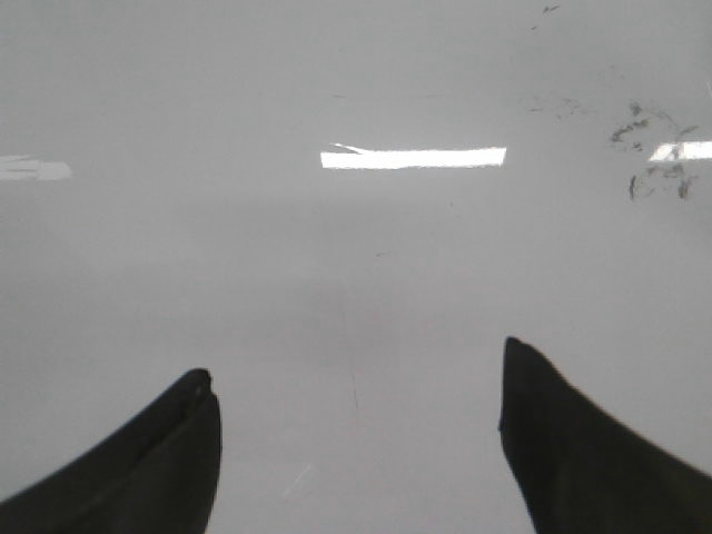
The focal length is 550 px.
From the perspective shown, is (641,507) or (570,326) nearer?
(641,507)

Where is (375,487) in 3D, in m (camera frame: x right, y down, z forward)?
(0.016, 0.159, 0.374)

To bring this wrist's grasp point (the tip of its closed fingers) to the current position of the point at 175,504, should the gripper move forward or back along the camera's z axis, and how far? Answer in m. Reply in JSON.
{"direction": "back", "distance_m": 0.026}

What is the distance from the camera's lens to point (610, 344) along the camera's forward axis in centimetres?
35.8

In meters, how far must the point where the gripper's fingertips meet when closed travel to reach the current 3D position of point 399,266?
0.24

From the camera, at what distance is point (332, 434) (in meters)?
0.37

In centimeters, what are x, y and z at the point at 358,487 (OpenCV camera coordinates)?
(0.4, 15.9, 37.5)

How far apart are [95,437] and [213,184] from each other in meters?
0.19

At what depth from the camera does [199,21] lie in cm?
34.8

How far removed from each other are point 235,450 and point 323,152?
20.8 centimetres

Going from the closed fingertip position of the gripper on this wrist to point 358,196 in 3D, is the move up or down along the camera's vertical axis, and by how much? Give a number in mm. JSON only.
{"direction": "up", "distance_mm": 69}

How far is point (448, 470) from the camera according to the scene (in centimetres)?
37.1

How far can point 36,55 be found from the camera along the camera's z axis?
0.35m

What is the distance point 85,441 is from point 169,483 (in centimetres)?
33.8

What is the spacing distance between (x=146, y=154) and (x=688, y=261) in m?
0.35

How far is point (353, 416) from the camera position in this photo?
0.37 m

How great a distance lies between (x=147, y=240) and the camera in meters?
0.36

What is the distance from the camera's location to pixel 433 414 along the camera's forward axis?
1.203ft

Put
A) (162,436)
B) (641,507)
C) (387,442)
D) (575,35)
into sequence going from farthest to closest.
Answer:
1. (387,442)
2. (575,35)
3. (162,436)
4. (641,507)

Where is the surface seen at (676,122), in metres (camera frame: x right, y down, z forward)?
(0.200, -0.081, 0.342)

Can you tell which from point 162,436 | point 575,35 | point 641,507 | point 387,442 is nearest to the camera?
point 641,507

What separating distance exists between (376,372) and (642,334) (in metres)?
0.17

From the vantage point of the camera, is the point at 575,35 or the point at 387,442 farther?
the point at 387,442

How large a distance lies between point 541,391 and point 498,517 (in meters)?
0.33

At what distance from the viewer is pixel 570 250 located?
1.153 feet

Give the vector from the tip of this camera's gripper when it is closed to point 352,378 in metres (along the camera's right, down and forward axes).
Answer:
(-0.003, 0.051, 0.248)

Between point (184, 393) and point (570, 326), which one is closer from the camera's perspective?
point (184, 393)
